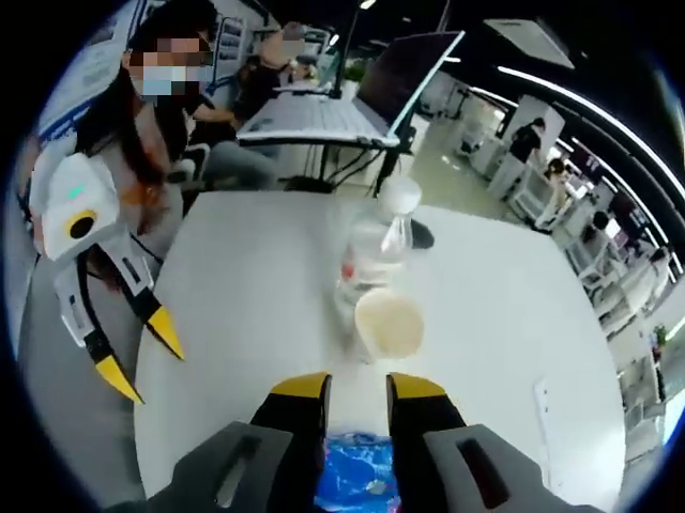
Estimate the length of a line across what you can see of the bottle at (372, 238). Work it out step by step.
Physical span: about 5.5 cm
Endpoints: (350, 232), (408, 248)
Apparent span = sqrt((408 - 350)^2 + (248 - 232)^2) = 60 px
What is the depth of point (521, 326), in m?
0.34
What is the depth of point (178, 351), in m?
0.14
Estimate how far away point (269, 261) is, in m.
0.31
